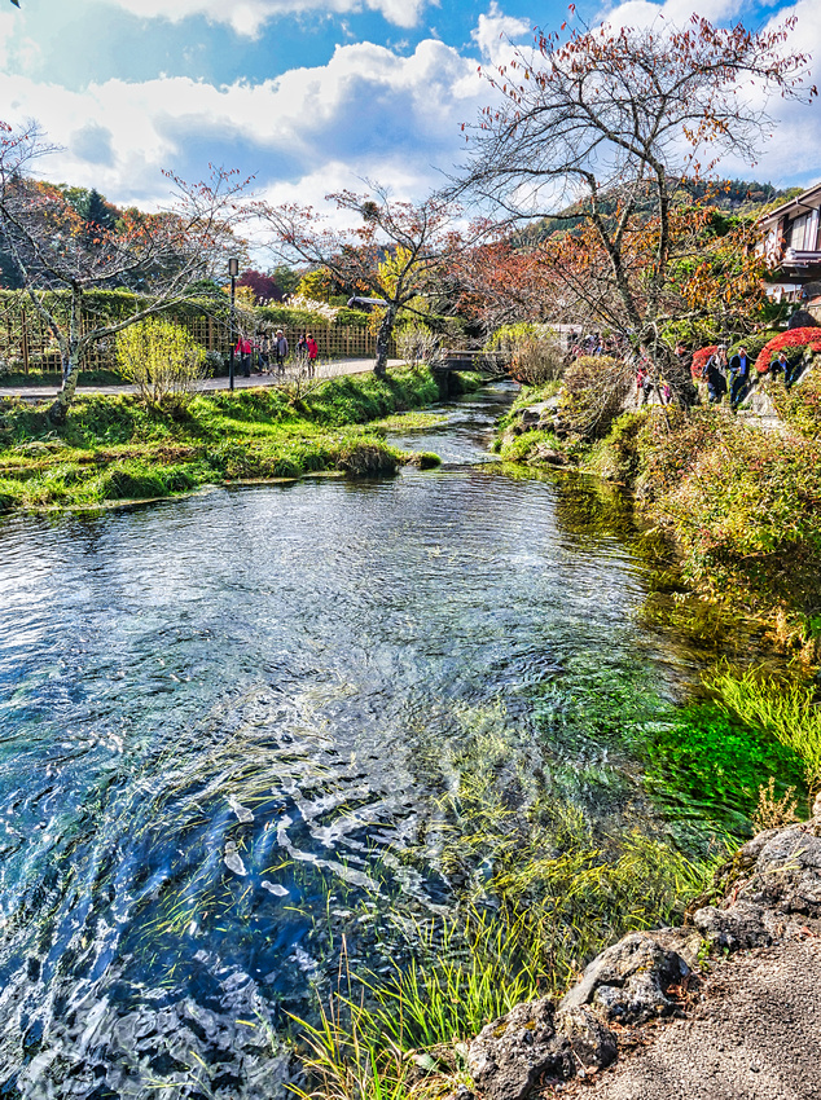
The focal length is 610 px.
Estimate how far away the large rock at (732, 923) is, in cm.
258.4
